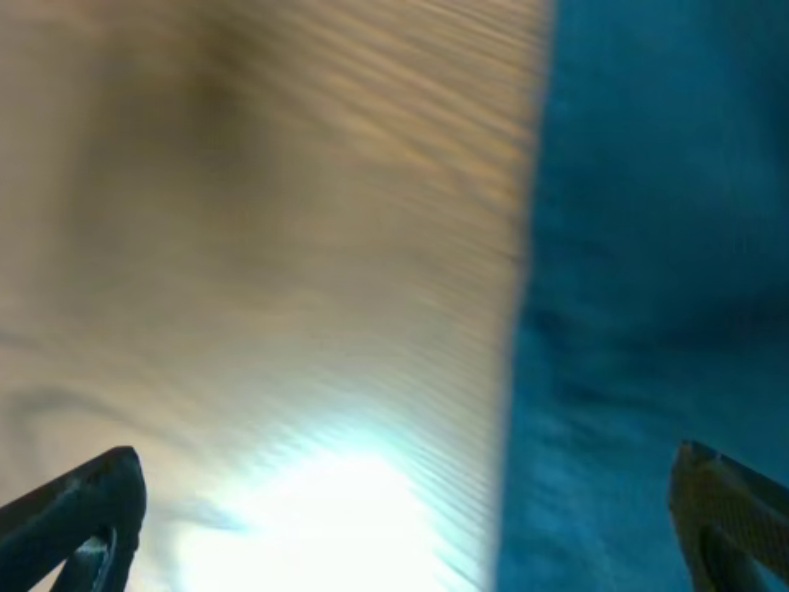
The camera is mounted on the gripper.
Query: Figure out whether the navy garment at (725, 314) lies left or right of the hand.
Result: right
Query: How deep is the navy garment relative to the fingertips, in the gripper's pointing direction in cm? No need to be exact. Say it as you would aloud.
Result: thirteen centimetres
